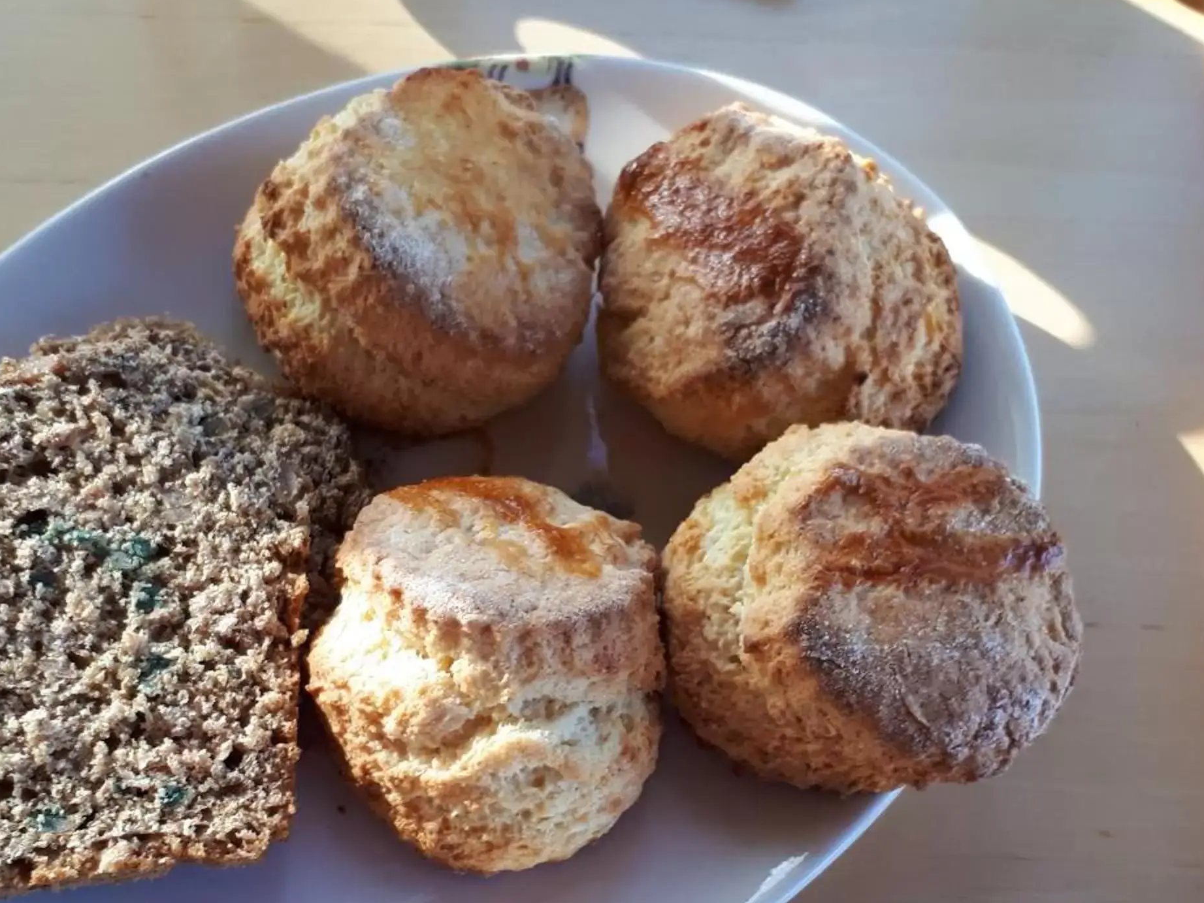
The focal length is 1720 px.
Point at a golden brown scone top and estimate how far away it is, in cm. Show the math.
Position in the image: (869, 611)
Edges: (666, 600), (1077, 627)
Apparent span = √((1077 - 666)² + (627 - 600)²) = 412 px
Real span ≈ 6.9 cm
Depth = focal length × real span / apparent span = 1720 × 6.9 / 412 = 28.8 cm
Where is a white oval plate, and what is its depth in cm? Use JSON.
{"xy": [344, 882], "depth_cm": 31.2}
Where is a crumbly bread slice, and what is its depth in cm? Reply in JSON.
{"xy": [48, 625], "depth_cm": 30.0}
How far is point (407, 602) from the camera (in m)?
0.284
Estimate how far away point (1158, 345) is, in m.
0.370
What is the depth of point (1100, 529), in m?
0.355
